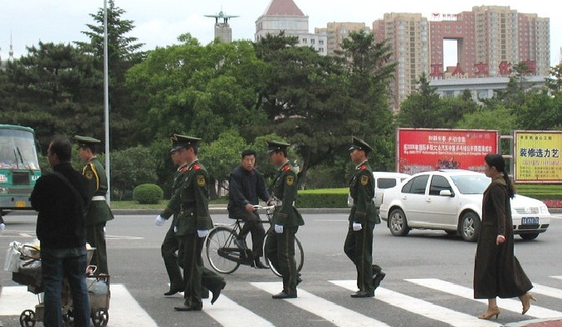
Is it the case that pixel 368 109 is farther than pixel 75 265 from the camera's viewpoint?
Yes

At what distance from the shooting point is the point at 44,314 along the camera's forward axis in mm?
7889

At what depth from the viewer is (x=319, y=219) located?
94.5 feet

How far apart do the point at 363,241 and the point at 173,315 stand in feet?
8.45

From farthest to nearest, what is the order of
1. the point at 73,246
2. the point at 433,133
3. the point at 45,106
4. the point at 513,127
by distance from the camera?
the point at 513,127 → the point at 45,106 → the point at 433,133 → the point at 73,246

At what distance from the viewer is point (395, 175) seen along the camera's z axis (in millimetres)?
34284

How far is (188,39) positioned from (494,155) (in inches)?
2152

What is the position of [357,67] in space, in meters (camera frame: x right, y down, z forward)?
(5.72, -7.18, 69.57)

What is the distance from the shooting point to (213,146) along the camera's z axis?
5194 centimetres

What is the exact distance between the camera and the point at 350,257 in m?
11.1

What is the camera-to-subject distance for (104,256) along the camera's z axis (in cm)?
1007

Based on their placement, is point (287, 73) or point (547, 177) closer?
point (547, 177)

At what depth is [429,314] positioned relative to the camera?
954 centimetres

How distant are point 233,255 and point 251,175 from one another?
130cm

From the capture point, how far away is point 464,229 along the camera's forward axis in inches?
773

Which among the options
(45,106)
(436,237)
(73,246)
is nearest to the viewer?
(73,246)

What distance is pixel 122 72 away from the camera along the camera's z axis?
65.6m

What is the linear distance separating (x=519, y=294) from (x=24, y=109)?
52.7m

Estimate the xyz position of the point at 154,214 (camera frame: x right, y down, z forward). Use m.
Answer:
(-4.68, 1.89, 34.39)

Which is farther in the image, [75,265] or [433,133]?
[433,133]

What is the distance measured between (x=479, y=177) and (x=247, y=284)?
9.86 m

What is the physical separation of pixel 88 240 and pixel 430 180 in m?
12.3

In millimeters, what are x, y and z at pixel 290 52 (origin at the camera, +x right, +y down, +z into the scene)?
(596, -7237, 60690)
